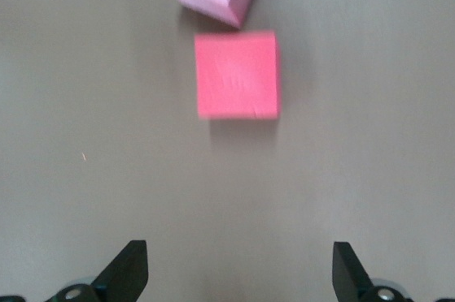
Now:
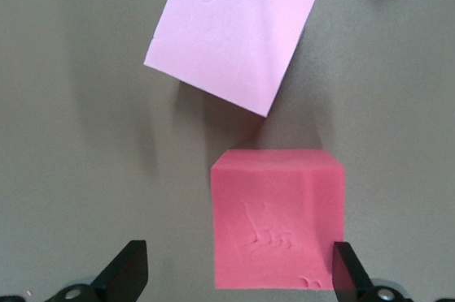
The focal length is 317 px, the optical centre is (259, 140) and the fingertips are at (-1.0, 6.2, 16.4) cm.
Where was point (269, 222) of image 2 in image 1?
[231, 73]
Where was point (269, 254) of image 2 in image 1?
[230, 92]
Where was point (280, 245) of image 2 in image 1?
[237, 88]
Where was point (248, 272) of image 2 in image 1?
[218, 105]
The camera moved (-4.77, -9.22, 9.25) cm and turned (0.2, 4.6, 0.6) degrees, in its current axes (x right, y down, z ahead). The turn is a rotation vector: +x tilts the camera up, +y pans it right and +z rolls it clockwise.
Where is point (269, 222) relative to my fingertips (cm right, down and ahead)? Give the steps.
In image 1: (231, 73)
Lens distortion: small
With the camera's turn undone = (231, 73) rotated by (-0.2, -4.6, -0.6) degrees = (204, 74)
Shift in y = 74 - 222 = -148 px
Pixels from centre = 74 - 140 = -66 px
Depth = (focal length * move down - pixels from centre * move ahead) / shift = (317 * (-9.22) - (-66) * 9.25) / (-148) = (-2922.74 - (-610.5)) / (-148) = -2312.24 / (-148) = 15.6 cm
Right of the camera = (x - centre x) * depth / focal length = (269 - 259) * 15.6 / 317 = 0.5 cm
Down from the camera = (y - centre y) * depth / focal length = (222 - 140) * 15.6 / 317 = 4.0 cm
From the fingertips = (right, down, depth) - fingertips = (0.5, 4.0, 15.6) - (-1.0, 6.2, 16.4) = (1.5, -2.2, -0.8) cm
Between the fingers? no
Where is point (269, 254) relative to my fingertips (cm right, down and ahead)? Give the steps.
In image 1: (230, 92)
Lens distortion: small
With the camera's turn undone = (230, 92) rotated by (-0.2, -4.6, -0.6) degrees = (204, 93)
Shift in y = 93 - 254 = -161 px
Pixels from centre = 93 - 140 = -47 px
Depth = (focal length * move down - pixels from centre * move ahead) / shift = (317 * (-9.22) - (-47) * 9.25) / (-161) = (-2922.74 - (-434.75)) / (-161) = -2487.99 / (-161) = 15.5 cm
Right of the camera = (x - centre x) * depth / focal length = (269 - 259) * 15.5 / 317 = 0.5 cm
Down from the camera = (y - centre y) * depth / focal length = (254 - 140) * 15.5 / 317 = 5.6 cm
From the fingertips = (right, down, depth) - fingertips = (0.5, 5.6, 15.5) - (-1.0, 6.2, 16.4) = (1.5, -0.6, -0.9) cm
Between the fingers? yes
